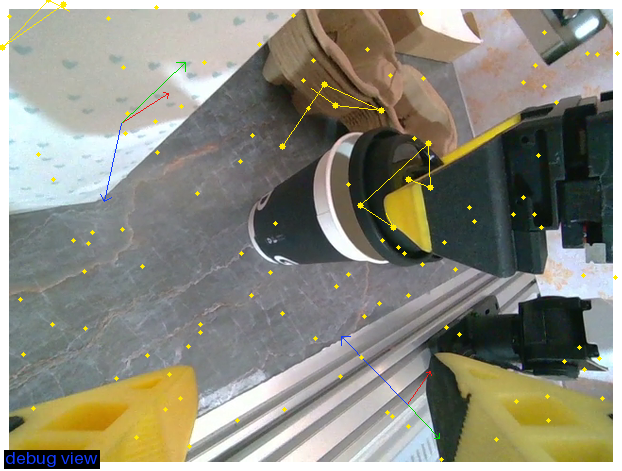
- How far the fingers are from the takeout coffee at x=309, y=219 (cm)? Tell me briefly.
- roughly 14.9 centimetres
